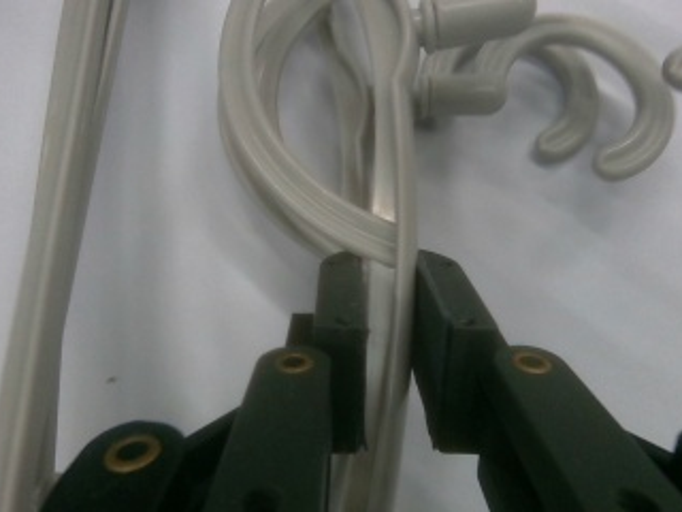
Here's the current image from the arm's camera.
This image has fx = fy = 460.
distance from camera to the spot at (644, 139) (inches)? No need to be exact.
approx. 6 in
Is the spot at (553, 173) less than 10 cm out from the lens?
no
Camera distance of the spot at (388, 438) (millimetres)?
approx. 88 mm
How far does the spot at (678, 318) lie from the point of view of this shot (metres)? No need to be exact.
approx. 0.14 m
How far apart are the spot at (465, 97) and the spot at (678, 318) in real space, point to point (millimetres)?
approx. 93 mm
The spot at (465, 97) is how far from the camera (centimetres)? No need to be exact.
approx. 14 cm
